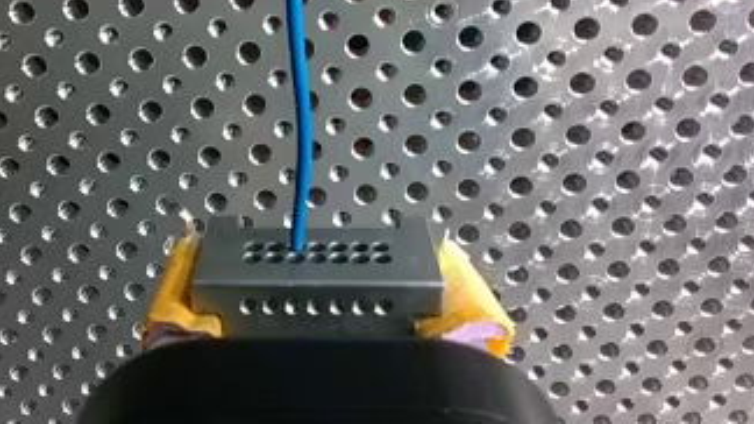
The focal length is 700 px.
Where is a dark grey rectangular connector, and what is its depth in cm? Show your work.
Pixel: (350, 290)
Endpoints: (196, 276), (440, 276)
Size in the image = 440 - 196 = 244 px
True size ≈ 4.0 cm
Depth = focal length · true size / size in the image = 700 · 4.0 / 244 = 11.5 cm
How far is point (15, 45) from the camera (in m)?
0.259
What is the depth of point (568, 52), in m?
0.253
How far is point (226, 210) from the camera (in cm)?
28.3
